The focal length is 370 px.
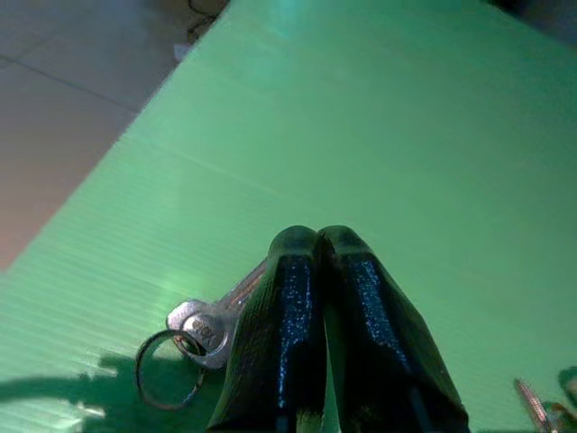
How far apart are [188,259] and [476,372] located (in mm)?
123

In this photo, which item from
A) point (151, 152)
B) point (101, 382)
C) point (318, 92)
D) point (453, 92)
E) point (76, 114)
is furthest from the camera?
point (76, 114)

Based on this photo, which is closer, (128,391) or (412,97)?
(128,391)

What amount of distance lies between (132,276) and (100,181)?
0.04 m

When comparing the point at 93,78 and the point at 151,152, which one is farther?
the point at 93,78

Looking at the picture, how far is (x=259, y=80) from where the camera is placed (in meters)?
0.21

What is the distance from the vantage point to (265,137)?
0.598ft

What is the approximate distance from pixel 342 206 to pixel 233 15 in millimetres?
156

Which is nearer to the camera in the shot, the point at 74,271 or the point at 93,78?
the point at 74,271

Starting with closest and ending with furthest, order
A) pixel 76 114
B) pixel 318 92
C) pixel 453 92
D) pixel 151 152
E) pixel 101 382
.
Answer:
pixel 101 382, pixel 151 152, pixel 318 92, pixel 453 92, pixel 76 114

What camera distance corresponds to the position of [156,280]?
0.13 m

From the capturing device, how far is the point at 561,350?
0.17 m

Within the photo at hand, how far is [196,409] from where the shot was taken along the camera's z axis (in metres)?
0.11

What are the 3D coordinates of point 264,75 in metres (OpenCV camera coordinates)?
(-0.013, -0.083, 0.211)

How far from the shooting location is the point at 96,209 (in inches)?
5.30

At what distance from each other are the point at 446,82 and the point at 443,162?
10.0cm

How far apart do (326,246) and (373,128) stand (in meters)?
0.15

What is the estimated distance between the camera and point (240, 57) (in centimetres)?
21.4

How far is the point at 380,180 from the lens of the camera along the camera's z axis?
7.50 inches

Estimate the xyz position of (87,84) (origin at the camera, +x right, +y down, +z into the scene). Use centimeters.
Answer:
(-48.0, -31.8, 85.7)

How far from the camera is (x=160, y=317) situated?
0.12 meters

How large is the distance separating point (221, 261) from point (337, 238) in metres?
0.06

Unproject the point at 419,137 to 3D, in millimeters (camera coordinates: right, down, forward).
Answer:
(84, -49, 225)
